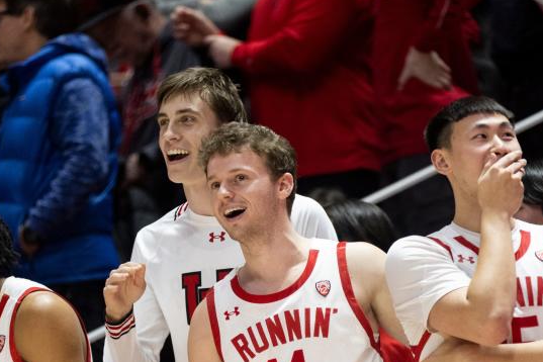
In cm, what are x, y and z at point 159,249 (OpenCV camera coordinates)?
(-39, 24, 980)

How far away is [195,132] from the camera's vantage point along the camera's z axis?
975 centimetres

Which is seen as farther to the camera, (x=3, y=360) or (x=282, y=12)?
(x=282, y=12)

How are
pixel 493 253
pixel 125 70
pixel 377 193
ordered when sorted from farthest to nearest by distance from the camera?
pixel 125 70 → pixel 377 193 → pixel 493 253

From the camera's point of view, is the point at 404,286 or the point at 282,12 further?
the point at 282,12

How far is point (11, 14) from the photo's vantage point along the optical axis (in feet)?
50.2

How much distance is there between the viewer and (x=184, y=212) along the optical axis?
9.91 metres

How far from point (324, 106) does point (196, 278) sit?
4919 millimetres

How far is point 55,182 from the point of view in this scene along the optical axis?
14.1 m

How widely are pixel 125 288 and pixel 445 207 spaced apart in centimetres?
502

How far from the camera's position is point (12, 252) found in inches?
383

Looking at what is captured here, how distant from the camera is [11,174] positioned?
14.4 metres

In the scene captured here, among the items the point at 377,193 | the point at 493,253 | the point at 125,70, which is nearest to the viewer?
the point at 493,253

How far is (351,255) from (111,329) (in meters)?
0.99

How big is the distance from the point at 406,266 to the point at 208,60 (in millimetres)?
7590

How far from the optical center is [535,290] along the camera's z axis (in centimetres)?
836

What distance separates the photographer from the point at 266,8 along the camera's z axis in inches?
594

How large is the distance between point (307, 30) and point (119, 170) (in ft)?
8.63

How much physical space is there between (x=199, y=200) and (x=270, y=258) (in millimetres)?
1137

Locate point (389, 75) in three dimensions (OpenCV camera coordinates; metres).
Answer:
(0.60, -0.54, 14.42)

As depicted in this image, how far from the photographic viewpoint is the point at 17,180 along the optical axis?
47.1 feet

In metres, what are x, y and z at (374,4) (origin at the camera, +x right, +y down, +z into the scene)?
(0.53, -0.91, 14.63)
